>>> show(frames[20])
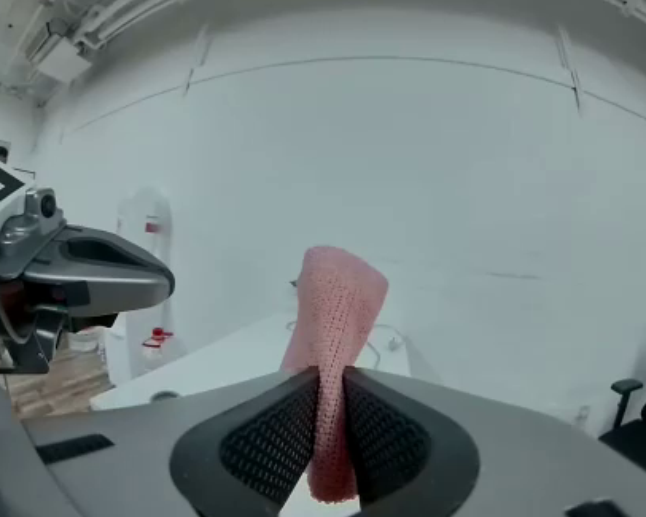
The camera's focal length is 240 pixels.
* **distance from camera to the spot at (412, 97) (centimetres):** 101.3
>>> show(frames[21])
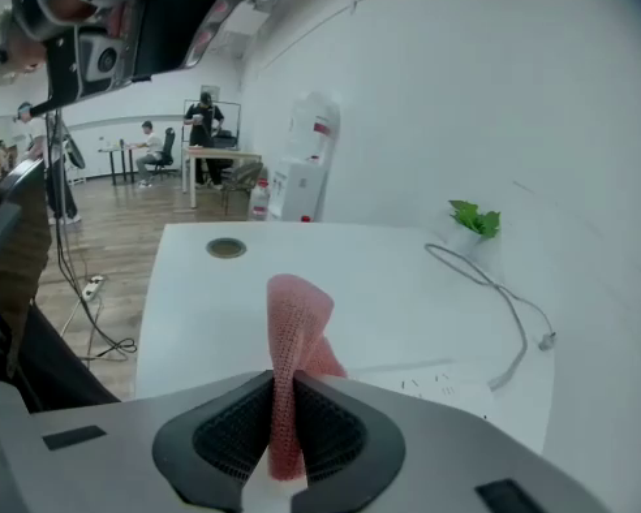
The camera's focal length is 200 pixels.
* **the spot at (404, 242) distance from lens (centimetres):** 56.7
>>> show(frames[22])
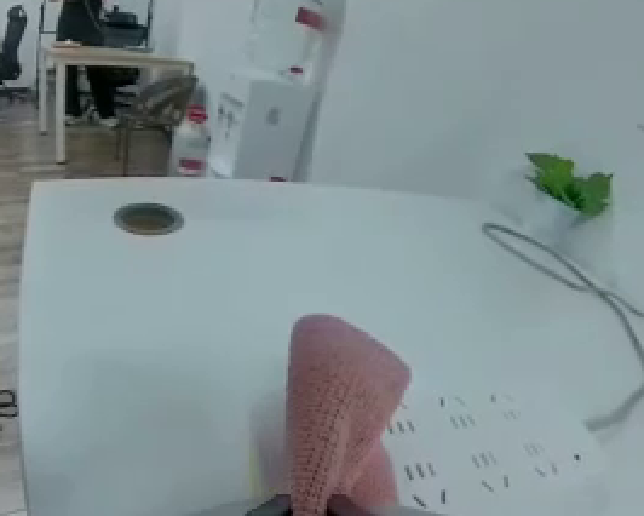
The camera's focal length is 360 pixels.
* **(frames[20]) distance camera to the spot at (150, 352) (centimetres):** 120.4
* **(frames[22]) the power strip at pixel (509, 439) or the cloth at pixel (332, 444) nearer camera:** cloth
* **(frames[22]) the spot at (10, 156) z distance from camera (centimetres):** 248.7
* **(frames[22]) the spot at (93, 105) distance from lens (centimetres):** 360.4
